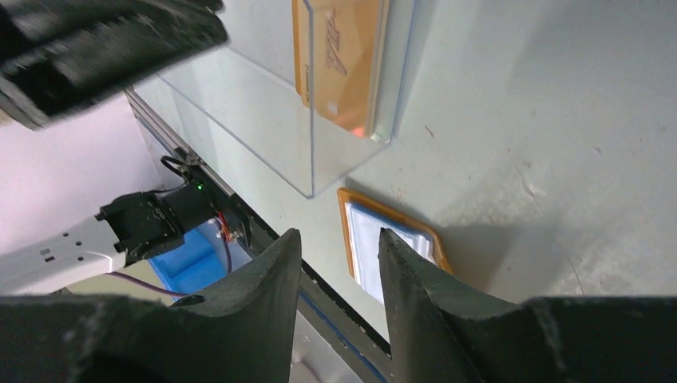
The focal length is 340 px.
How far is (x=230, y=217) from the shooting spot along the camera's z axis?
0.49m

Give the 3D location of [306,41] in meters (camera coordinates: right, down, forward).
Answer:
(-0.021, -0.093, 0.209)

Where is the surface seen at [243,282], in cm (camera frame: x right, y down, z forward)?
(-2.4, 2.2, 8.6)

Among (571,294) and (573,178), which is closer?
(573,178)

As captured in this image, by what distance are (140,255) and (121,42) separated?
14.89 inches

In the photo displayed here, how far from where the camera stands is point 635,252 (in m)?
0.13

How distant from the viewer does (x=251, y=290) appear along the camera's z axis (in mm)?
79

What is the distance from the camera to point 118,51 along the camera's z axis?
0.14 meters

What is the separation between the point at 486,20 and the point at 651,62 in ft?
0.18

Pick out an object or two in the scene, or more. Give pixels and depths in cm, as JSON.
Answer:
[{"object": "card holder", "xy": [366, 246], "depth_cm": 26.1}]

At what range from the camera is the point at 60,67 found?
5.13 inches

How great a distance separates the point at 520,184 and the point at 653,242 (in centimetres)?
5.0

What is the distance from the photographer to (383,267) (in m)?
0.13

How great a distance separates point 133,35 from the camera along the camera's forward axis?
136 millimetres

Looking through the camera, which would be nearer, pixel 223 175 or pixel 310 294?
pixel 310 294

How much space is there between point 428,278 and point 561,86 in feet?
0.30

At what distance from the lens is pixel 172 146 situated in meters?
0.58

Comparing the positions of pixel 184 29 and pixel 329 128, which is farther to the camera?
pixel 329 128
